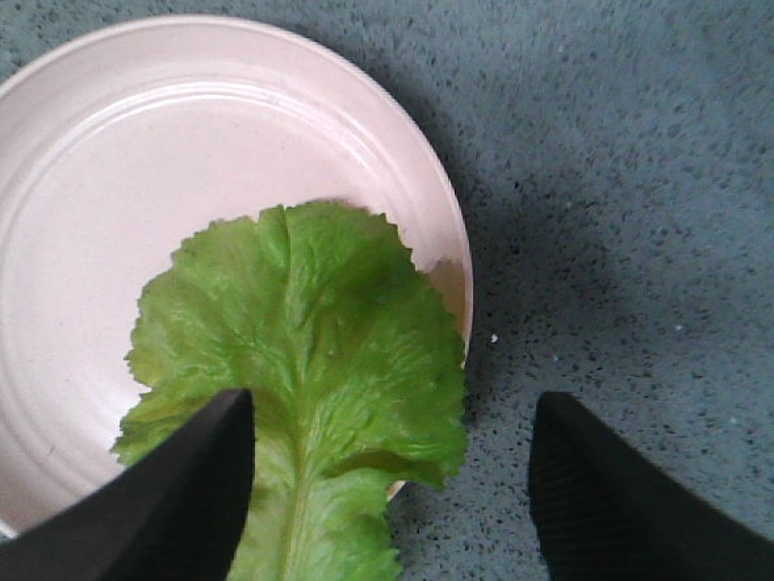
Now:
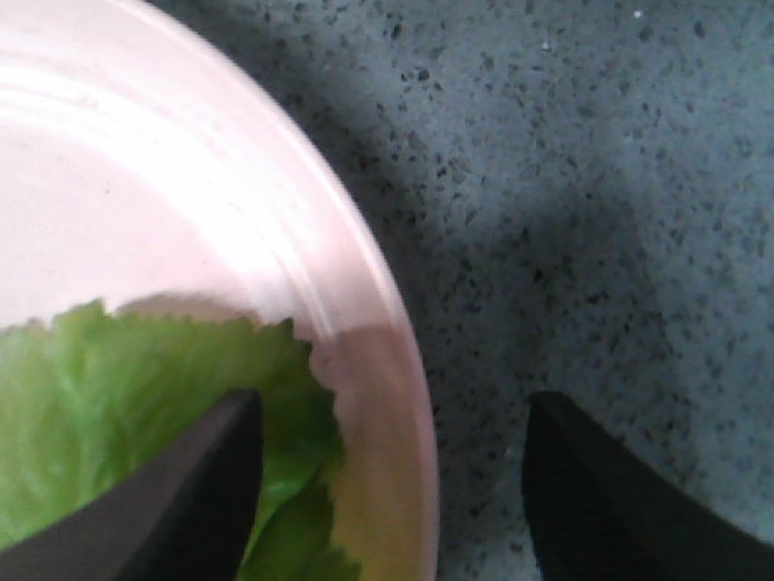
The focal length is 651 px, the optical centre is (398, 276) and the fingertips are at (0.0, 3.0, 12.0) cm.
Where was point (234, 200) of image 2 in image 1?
[355, 147]
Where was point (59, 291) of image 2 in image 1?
[257, 199]
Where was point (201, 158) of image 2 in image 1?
[337, 126]
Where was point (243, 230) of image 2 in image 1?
[360, 164]
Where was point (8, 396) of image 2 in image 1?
[237, 252]
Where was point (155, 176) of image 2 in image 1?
[310, 137]
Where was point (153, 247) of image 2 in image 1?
[308, 175]
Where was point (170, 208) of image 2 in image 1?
[318, 153]
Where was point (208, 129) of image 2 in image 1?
[340, 110]
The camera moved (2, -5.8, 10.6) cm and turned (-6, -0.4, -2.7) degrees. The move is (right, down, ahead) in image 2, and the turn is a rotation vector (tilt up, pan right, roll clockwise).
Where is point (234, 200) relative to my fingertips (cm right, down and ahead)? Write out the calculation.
Same point in image 1: (355, 147)
Lens distortion: small
Corrected for the turn = (355, 147) rotated by (6, 0.4, 2.7) degrees = (366, 73)
Disparity in x = 366 - 234 = 132 px
Pixels from centre = 366 - 398 = -32 px
Depth = (focal length × move right - pixels from centre × move ahead) / disparity = (651 × 2 - (-32) × 10.6) / 132 = (1302 - (-339.2)) / 132 = 1641.2 / 132 = 12.4 cm
Right of the camera = (x - centre x) × depth / focal length = (234 - 398) × 12.4 / 651 = -3.1 cm
Down from the camera = (y - centre y) × depth / focal length = (200 - 276) × 12.4 / 651 = -1.4 cm
From the fingertips = (right, down, depth) - fingertips = (-3.1, -1.4, 12.4) - (0.0, 3.0, 12.0) = (-3.1, -4.4, 0.4) cm
Between the fingers? no
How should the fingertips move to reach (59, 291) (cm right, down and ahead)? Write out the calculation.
Same point in image 1: (257, 199)
Lens distortion: small
Corrected for the turn = (257, 199) rotated by (6, 0.4, 2.7) degrees = (265, 122)
Disparity in x = 265 - 59 = 206 px
Pixels from centre = 265 - 398 = -133 px
Depth = (focal length × move right - pixels from centre × move ahead) / disparity = (651 × 2 - (-133) × 10.6) / 206 = (1302 - (-1409.8)) / 206 = 2711.8 / 206 = 13.2 cm
Right of the camera = (x - centre x) × depth / focal length = (59 - 398) × 13.2 / 651 = -6.9 cm
Down from the camera = (y - centre y) × depth / focal length = (291 - 276) × 13.2 / 651 = 0.3 cm
From the fingertips = (right, down, depth) - fingertips = (-6.9, 0.3, 13.2) - (0.0, 3.0, 12.0) = (-6.9, -2.7, 1.2) cm
Between the fingers? no
